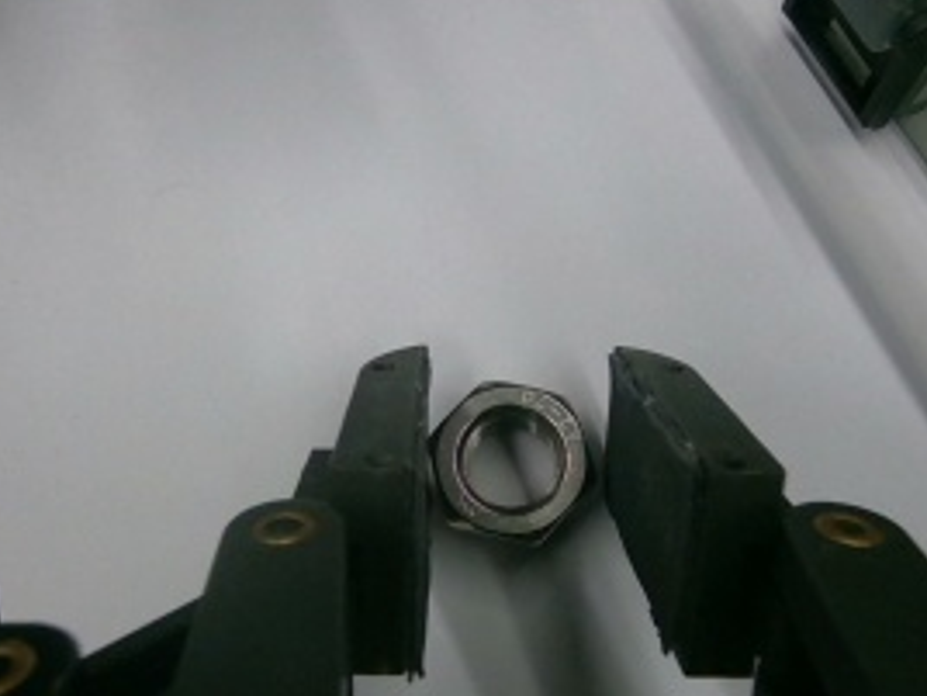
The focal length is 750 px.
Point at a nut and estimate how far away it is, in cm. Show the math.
Position in the image: (510, 413)
Endpoints: (496, 536), (525, 390)
Size in pixels = sqrt((525 - 496)^2 + (536 - 390)^2) = 149 px
Actual size ≈ 1.9 cm
Depth = focal length * actual size / size in pixels = 750 * 1.9 / 149 = 9.6 cm
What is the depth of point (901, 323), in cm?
11.4
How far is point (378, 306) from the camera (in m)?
0.124
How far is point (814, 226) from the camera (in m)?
0.121
